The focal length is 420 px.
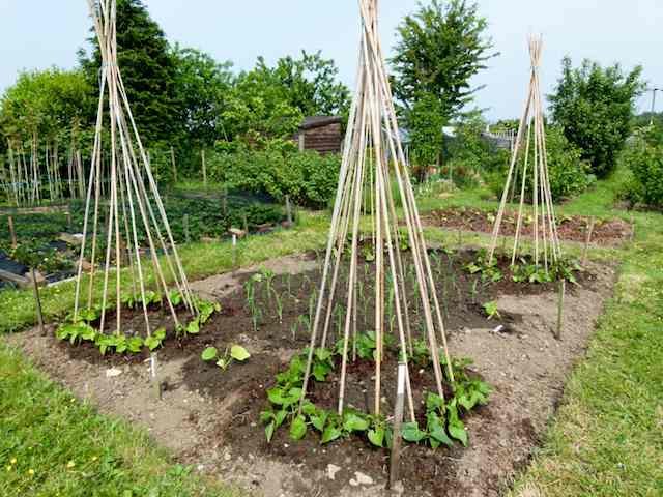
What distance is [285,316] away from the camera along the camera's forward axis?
3.65m

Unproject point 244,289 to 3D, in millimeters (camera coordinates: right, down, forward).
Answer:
(-888, 420, 4309)

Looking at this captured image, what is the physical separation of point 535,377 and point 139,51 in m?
15.4

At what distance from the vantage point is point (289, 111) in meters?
16.0

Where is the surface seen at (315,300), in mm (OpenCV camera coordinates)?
(-154, 501, 4023)

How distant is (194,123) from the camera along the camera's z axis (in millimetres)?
18766

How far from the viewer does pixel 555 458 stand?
2129mm

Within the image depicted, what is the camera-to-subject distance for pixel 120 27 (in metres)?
13.7

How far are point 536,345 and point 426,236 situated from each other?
359 cm

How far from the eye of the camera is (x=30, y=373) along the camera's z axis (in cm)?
281

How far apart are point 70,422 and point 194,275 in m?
2.47

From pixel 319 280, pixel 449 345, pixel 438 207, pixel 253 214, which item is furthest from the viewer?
pixel 438 207

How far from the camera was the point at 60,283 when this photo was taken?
459 cm

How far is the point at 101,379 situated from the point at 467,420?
2.38 metres

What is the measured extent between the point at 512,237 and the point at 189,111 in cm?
1624

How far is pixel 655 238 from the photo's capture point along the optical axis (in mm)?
6539

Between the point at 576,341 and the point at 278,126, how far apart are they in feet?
46.2

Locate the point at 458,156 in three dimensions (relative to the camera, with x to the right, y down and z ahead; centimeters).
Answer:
(456, -330, 1509)

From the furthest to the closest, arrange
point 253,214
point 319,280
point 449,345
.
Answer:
point 253,214 > point 319,280 > point 449,345

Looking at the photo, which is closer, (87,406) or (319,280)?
(87,406)

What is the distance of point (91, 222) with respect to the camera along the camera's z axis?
22.9 feet

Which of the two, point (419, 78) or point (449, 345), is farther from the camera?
point (419, 78)

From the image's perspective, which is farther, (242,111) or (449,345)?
(242,111)
